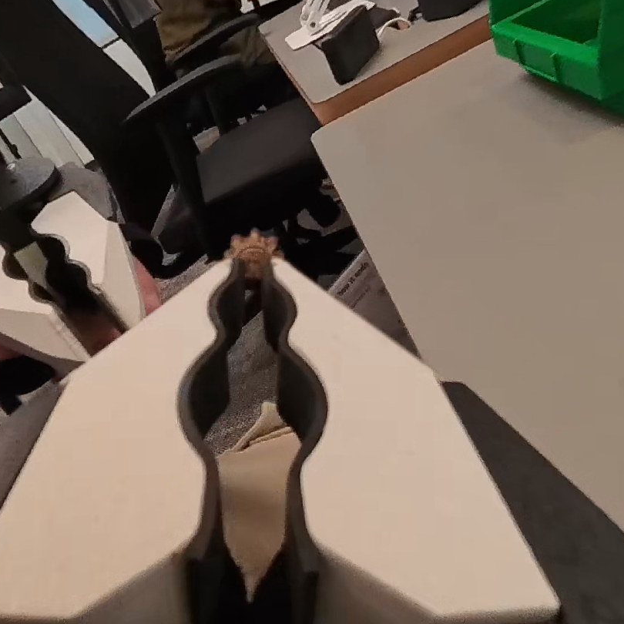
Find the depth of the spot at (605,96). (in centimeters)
It's 42.6 centimeters away.
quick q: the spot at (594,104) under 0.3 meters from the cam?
no
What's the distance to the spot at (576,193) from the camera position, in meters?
The spot at (576,193) sits about 0.399 meters away.
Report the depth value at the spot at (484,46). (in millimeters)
Estimated at 722 millimeters.
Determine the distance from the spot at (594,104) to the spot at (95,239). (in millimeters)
About 406 millimeters.
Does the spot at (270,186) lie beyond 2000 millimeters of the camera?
no
